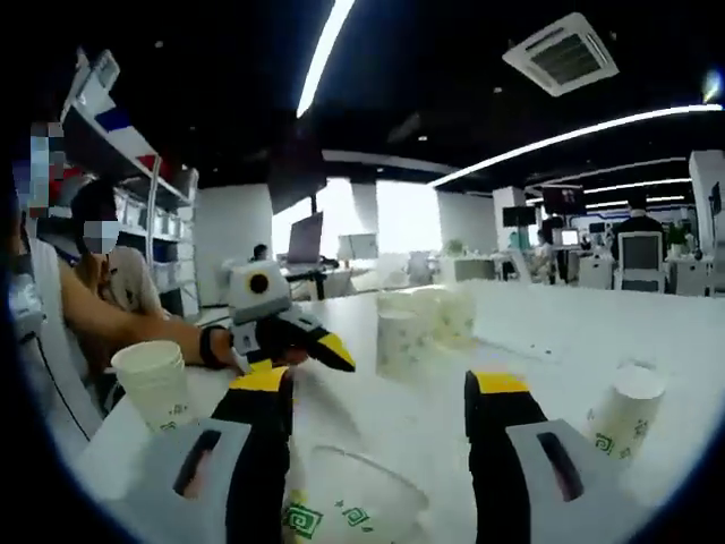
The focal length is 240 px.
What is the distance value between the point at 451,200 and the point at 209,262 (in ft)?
17.37

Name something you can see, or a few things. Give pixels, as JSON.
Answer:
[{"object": "upright cup", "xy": [156, 380]}]

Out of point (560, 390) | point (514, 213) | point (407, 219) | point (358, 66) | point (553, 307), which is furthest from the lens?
point (407, 219)

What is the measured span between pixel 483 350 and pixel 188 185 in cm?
379.4

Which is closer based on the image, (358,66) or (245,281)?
(245,281)

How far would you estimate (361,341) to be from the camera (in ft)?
1.39

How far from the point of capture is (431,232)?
5215mm

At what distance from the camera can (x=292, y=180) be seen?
97.1cm

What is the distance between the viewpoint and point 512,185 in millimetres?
5062

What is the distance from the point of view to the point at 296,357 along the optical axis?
0.28 meters

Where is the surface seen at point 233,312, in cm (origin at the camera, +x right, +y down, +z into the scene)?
(-16.0, 5.5, 23.3)

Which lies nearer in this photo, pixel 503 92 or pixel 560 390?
pixel 560 390

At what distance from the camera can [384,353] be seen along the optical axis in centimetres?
29.2

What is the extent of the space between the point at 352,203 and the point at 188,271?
10.694 ft

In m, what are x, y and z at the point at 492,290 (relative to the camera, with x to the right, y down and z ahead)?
(0.420, 0.101, 0.796)

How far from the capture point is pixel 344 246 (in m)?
4.49

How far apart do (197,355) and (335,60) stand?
2.69 metres

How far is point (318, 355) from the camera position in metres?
0.22
